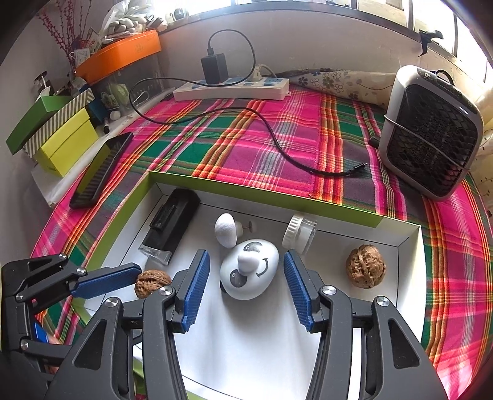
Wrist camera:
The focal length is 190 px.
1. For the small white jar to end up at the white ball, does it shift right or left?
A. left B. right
A
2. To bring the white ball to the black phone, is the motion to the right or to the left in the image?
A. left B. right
A
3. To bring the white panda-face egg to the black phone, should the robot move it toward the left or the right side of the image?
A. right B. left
B
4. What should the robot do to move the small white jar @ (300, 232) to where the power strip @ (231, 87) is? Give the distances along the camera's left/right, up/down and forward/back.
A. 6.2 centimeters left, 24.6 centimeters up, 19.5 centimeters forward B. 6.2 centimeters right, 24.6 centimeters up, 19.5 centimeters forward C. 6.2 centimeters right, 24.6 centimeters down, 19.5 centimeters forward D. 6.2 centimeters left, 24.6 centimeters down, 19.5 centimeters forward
A
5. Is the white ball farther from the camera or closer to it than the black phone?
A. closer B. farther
A
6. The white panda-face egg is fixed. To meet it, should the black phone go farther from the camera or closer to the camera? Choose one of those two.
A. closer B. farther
A
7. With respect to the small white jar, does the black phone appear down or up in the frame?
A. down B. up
B
